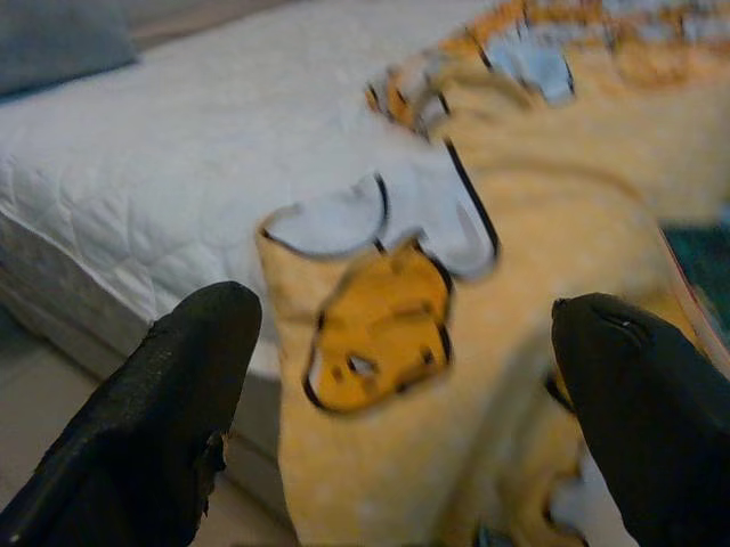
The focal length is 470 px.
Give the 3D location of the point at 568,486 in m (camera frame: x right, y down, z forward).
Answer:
(0.113, 0.118, 0.263)

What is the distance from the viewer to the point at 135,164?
0.647m

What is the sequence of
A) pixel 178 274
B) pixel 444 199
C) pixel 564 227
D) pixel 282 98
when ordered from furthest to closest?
pixel 282 98 > pixel 178 274 > pixel 444 199 > pixel 564 227

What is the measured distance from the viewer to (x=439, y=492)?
254mm

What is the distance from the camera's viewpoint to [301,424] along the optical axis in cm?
31.2

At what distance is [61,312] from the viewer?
2.461 ft

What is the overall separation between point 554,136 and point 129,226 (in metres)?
0.469

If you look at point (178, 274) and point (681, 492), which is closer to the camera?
point (681, 492)

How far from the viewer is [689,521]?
6.4cm

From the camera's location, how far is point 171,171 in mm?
617

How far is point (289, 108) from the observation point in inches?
29.85

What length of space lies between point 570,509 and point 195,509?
0.253m

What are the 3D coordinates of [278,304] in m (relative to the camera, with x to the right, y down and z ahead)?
(-0.072, 0.024, 0.382)

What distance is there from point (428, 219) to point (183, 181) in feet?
1.156

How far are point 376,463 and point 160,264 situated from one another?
35.1cm

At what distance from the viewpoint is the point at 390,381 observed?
0.298 metres

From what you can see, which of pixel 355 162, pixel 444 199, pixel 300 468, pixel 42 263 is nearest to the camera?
pixel 300 468

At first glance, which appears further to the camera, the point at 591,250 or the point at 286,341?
the point at 286,341

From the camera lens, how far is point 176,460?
0.213ft

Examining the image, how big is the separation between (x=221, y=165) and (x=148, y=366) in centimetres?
58.6

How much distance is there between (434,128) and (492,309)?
289 millimetres

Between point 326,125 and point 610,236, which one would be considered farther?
point 326,125

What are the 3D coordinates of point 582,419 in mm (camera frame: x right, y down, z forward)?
(41, 28, 89)
